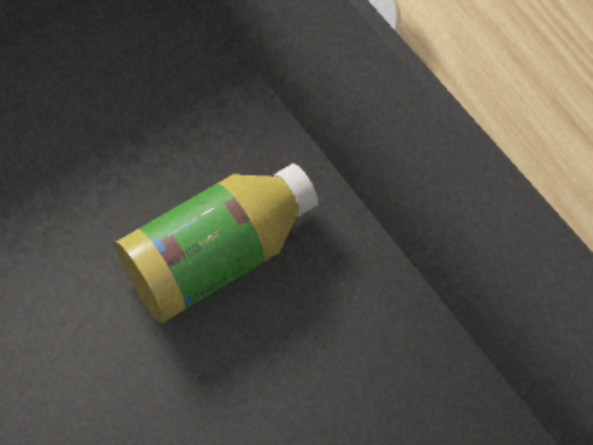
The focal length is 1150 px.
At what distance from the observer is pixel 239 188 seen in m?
0.68

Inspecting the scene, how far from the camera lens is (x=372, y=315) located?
70.7cm

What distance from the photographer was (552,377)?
634 mm

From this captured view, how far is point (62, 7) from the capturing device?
2.590 feet

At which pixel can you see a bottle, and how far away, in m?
(213, 237), 0.666 m

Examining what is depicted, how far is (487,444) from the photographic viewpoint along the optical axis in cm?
67.4

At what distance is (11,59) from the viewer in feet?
2.56

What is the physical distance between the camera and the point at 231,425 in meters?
0.67
